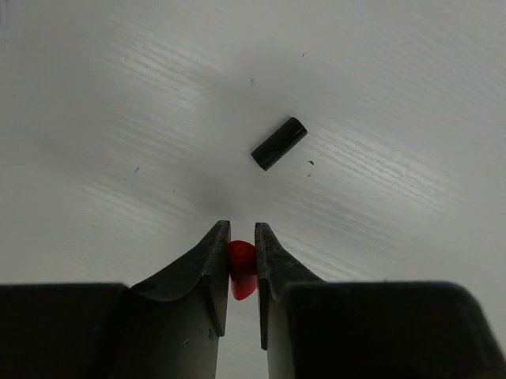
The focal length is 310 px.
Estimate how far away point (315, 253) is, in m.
0.18
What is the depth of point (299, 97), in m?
0.16
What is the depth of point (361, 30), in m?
0.15
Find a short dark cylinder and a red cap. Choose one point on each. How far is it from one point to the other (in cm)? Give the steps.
Short dark cylinder: pixel (278, 144), depth ≈ 15.9 cm
Red cap: pixel (242, 267), depth ≈ 12.8 cm
Difference in the image plane ≈ 5.8 cm
Depth difference = 15.9 − 12.8 = 3.1 cm
Total distance = √(difference in the image plane² + depth difference²) = √(5.8² + 3.1²) = 6.6 cm
